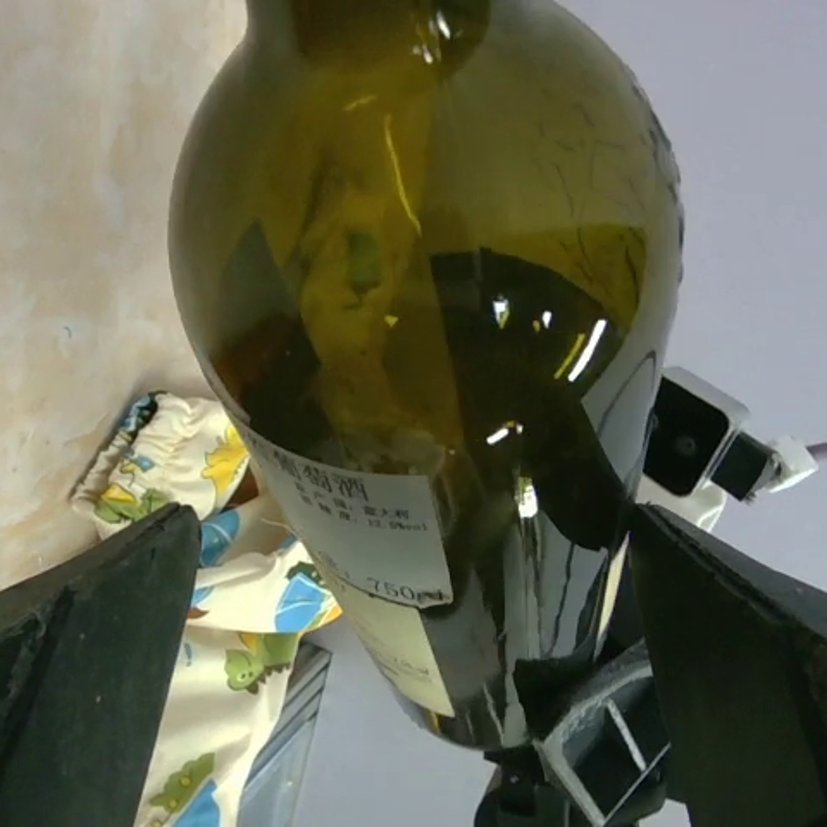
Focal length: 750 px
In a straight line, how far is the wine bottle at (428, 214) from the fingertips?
It's 0.078 meters.
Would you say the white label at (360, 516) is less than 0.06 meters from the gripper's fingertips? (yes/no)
yes
